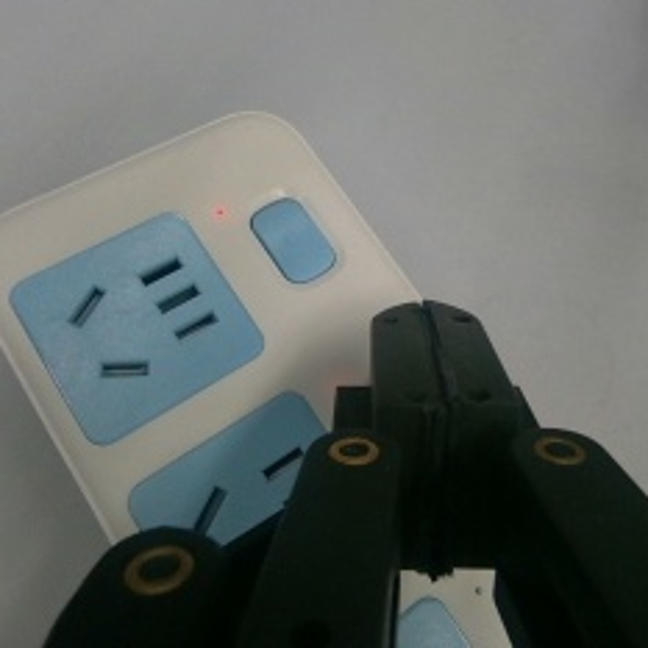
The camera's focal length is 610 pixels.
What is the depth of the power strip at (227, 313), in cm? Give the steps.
Actual size ≈ 6.9 cm
Endpoints: (41, 419), (371, 233)
Apparent size = √((371 − 41)² + (419 − 233)²) = 379 px
Distance from the camera = focal length × actual size / apparent size = 610 × 6.9 / 379 = 11.1 cm
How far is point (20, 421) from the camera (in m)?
0.127
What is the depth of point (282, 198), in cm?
12.3
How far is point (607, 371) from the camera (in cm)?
15.6
